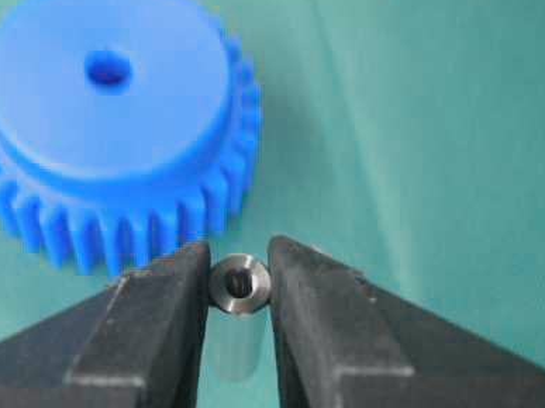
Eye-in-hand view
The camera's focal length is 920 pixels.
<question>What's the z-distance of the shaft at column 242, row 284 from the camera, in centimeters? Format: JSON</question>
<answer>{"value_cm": 16.1}</answer>
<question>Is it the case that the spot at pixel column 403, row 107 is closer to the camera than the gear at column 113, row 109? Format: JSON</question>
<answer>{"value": false}</answer>
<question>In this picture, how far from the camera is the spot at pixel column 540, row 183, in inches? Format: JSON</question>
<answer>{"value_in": 11.7}</answer>
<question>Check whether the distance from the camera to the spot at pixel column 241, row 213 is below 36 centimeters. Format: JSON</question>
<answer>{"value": true}</answer>
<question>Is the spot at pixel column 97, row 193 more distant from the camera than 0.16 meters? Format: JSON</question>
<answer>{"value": true}</answer>
